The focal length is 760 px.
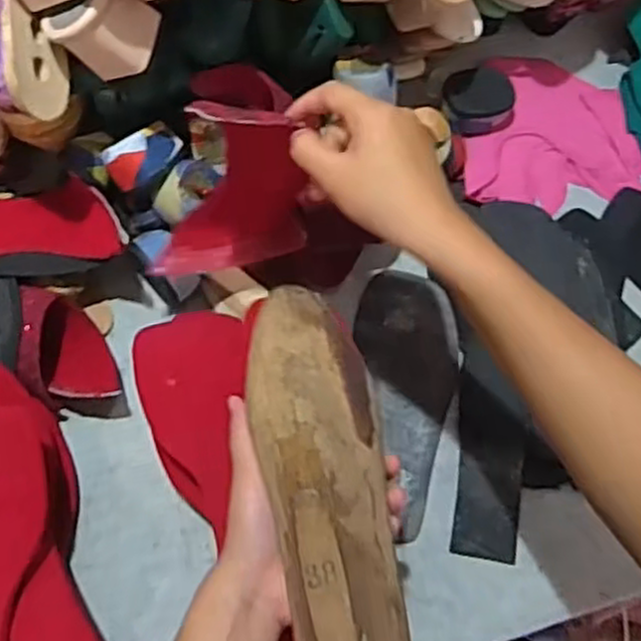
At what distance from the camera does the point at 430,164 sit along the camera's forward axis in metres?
0.420

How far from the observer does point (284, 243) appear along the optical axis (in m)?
0.594

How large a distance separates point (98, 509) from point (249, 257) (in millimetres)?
222

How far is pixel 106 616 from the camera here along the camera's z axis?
58.1 cm

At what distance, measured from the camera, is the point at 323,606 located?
1.248ft

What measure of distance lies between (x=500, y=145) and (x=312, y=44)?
200mm

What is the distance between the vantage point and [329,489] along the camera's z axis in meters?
0.397

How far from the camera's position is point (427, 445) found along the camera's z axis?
0.615 m

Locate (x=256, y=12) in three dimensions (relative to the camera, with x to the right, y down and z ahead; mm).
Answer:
(-51, -246, 569)

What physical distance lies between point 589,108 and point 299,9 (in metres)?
0.299

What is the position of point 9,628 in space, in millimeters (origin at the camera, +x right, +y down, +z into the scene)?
(-203, 194, 519)

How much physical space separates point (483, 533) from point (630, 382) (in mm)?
246

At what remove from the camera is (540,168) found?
2.197ft

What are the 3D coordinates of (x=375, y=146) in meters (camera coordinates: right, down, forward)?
(0.030, -0.098, 0.410)

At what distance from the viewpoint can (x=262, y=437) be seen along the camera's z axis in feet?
1.496

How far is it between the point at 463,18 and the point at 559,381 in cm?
35.4

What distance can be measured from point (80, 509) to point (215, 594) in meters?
0.193

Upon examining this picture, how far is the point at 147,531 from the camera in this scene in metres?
0.599
